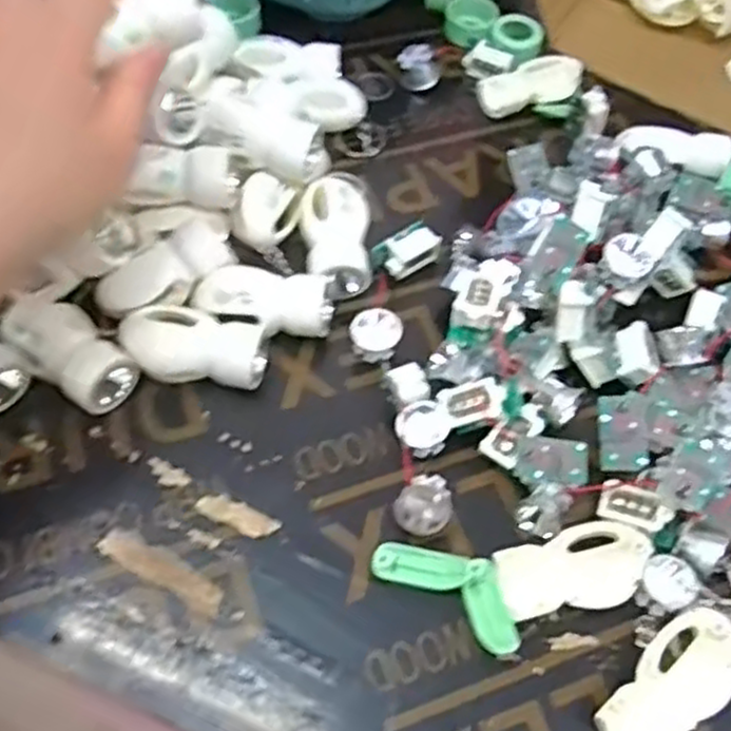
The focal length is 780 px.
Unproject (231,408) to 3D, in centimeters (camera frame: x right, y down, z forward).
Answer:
(-6.4, 2.1, 37.7)

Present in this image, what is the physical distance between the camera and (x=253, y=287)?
380 mm

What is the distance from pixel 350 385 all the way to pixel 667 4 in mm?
329

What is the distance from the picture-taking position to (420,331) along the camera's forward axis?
39.9cm

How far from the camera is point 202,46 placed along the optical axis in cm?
42.4

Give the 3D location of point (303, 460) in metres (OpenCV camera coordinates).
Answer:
(-0.029, 0.045, 0.363)

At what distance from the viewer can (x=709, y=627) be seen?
311 mm

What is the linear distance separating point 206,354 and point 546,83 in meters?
0.28

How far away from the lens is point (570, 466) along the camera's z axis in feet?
1.14

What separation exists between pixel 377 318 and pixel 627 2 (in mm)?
306

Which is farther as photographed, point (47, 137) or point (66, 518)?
point (66, 518)

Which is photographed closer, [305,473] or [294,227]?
[305,473]

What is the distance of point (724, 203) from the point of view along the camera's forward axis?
1.394ft

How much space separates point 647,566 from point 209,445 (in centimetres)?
20.3

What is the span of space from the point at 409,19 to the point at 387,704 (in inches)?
16.76

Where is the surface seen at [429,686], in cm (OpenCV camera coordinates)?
(2.6, 13.1, 31.3)

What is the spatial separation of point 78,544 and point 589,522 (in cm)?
22.3

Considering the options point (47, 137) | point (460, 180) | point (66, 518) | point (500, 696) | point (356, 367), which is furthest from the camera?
point (460, 180)

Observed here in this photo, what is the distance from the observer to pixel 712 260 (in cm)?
42.7

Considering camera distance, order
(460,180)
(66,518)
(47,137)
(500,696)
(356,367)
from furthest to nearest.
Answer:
(460,180), (356,367), (66,518), (500,696), (47,137)

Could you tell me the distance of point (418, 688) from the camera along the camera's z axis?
12.30 inches

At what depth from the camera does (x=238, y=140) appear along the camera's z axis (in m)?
0.40

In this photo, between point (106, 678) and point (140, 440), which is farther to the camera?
point (140, 440)
